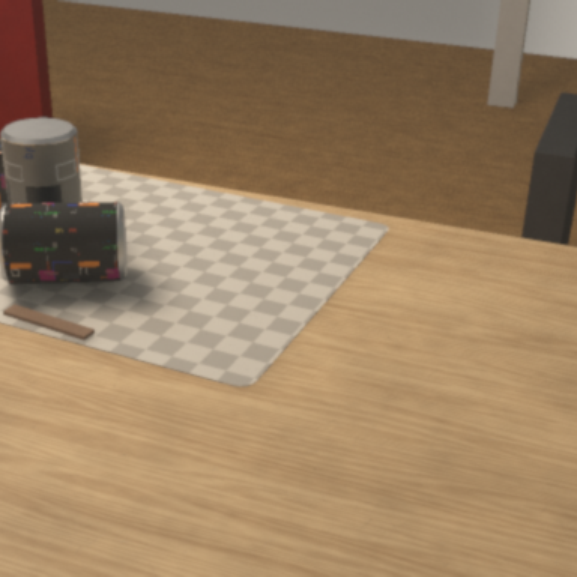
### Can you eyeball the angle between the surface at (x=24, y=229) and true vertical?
roughly 46°

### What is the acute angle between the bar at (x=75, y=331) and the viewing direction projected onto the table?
roughly 63°

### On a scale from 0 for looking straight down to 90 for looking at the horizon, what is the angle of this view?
roughly 63°

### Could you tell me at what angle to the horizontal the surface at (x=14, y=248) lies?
roughly 72°

